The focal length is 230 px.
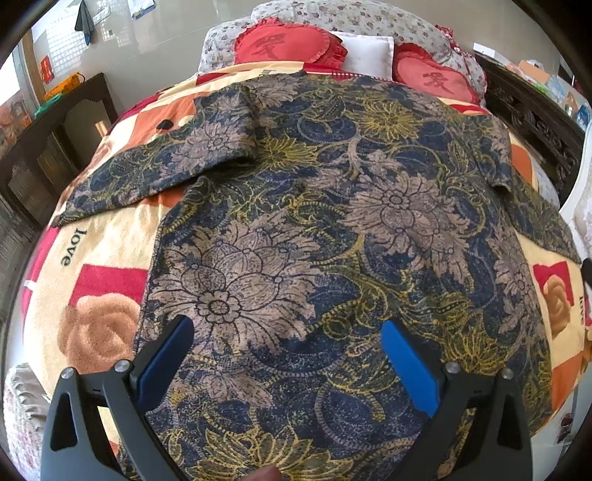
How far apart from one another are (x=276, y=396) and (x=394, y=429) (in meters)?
0.085

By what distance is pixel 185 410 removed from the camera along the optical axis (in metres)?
0.126

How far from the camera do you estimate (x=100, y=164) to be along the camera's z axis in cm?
32.4

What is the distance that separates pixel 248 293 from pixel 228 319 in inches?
1.02

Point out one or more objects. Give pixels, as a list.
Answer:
- white pillow [370,54]

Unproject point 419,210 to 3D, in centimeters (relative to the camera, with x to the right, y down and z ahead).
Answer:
(13.8, -4.4, 20.3)

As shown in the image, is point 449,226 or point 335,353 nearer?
point 335,353

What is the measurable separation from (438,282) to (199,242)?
21.5cm

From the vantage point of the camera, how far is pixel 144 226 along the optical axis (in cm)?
21.9

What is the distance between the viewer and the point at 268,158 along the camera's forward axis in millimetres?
264

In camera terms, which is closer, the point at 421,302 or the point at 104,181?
the point at 421,302

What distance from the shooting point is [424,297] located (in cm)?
15.0

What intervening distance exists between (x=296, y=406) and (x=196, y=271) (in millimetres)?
134

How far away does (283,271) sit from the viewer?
0.590 ft

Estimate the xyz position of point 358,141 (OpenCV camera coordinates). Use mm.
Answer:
(94, -147, 262)

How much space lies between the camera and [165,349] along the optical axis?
7.8 centimetres

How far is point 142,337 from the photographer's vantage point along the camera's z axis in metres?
0.154

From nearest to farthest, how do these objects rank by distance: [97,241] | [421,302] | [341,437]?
[341,437]
[421,302]
[97,241]
